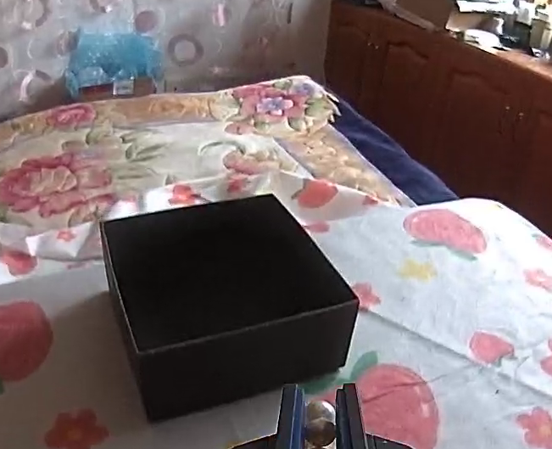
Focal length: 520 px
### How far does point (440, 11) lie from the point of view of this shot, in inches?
Roughly 65.8 in.

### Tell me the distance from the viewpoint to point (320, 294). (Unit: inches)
12.8 in or so.

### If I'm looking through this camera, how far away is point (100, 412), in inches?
Roughly 10.8 in from the viewpoint.

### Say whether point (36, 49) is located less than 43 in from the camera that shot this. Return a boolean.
False

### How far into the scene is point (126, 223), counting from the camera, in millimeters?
It's 340 mm away.

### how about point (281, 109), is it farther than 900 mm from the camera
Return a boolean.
True

